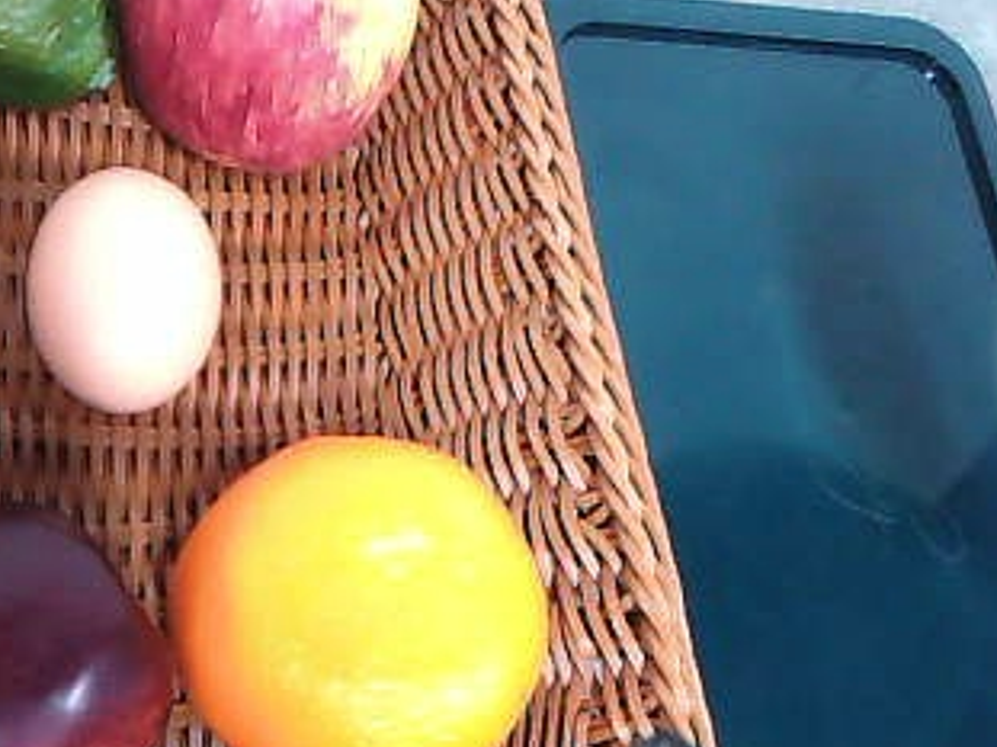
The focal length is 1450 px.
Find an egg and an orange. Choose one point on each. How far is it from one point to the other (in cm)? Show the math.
Egg: pixel (123, 264), depth ≈ 31.5 cm
Orange: pixel (357, 601), depth ≈ 27.8 cm
Offset across the image ≈ 8.5 cm
Depth offset = 31.5 - 27.8 = 3.7 cm
Straight-line distance = √(offset across the image² + depth offset²) = √(8.5² + 3.7²) = 9.3 cm
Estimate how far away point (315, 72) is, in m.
0.331
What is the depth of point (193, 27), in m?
0.327
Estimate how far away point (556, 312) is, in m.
0.333
